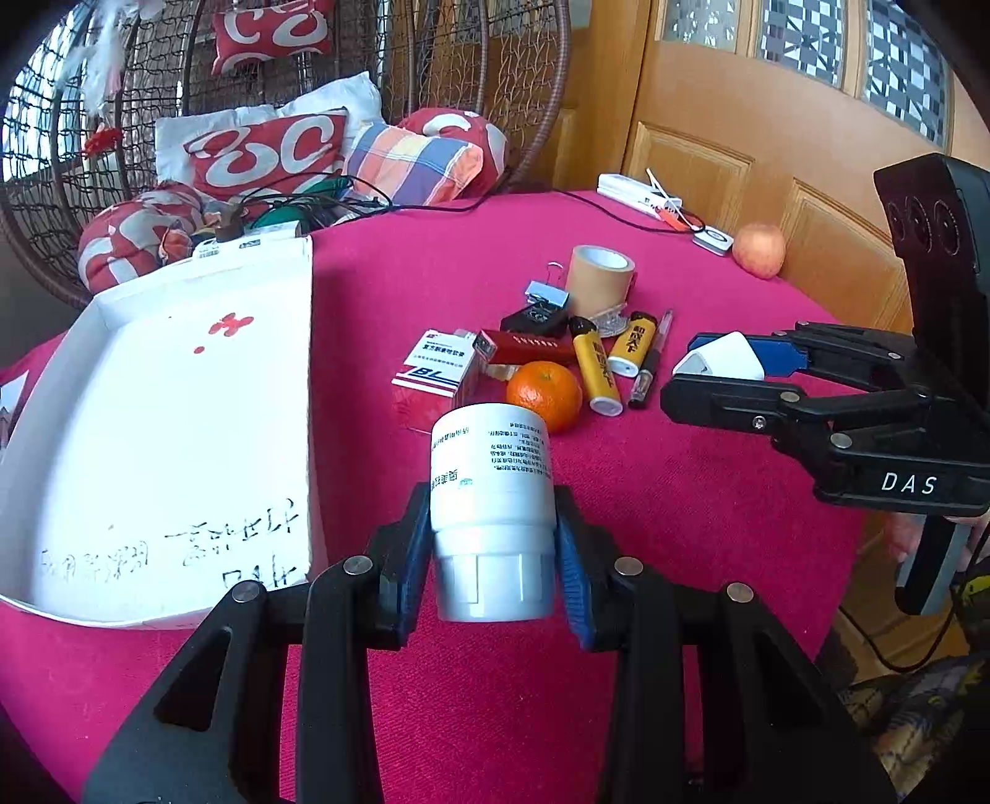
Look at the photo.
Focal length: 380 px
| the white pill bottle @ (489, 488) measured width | 3.3 centimeters |
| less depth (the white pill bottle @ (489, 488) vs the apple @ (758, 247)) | the white pill bottle |
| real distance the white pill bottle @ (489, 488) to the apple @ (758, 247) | 53.2 centimeters |
